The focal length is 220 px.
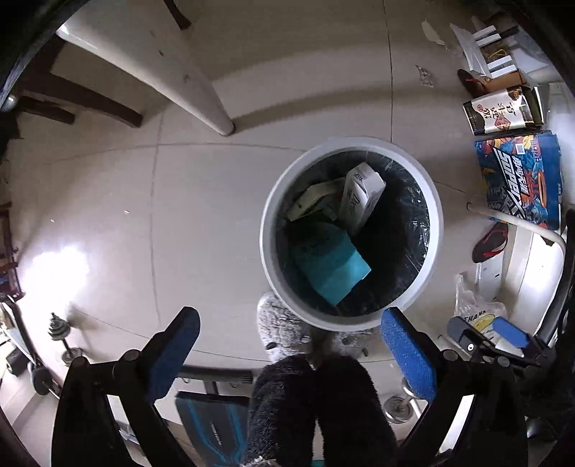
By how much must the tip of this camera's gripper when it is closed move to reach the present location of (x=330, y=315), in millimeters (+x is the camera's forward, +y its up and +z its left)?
(153, -60, -54)

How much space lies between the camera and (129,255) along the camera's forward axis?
0.51m

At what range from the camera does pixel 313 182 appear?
0.998 feet

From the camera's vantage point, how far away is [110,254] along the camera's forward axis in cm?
50.5

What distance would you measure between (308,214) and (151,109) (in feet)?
1.68

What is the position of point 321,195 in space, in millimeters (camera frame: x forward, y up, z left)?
(330, 77, -49)

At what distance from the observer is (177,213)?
0.49 meters

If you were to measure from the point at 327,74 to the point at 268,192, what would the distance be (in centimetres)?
34.6

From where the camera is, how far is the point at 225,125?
0.39 metres

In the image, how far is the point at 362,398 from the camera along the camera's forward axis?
0.36 meters

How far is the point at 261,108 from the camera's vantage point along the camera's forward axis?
0.44 metres

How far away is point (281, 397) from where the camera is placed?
368mm

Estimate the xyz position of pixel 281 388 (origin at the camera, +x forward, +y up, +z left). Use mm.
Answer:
(388, -298, 16)

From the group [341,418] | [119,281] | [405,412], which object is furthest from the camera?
[405,412]

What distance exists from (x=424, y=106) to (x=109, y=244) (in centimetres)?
100.3

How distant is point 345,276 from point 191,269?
1.316ft

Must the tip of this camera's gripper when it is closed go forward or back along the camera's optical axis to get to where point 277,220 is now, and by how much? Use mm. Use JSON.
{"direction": "forward", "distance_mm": 124}

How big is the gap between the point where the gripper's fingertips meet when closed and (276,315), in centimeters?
38.3

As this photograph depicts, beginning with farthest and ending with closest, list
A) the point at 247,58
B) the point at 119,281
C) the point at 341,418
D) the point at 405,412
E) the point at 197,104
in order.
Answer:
the point at 405,412
the point at 119,281
the point at 247,58
the point at 341,418
the point at 197,104

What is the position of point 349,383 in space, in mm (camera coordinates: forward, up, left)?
(408, -307, -133)

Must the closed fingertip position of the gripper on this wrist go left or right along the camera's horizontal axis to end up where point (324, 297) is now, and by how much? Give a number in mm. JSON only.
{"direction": "right", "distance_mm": 48}

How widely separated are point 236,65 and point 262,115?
175mm

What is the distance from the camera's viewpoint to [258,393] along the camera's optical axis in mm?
402

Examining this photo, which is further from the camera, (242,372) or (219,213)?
(242,372)

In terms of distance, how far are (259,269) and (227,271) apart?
8.0 cm

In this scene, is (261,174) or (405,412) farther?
(405,412)
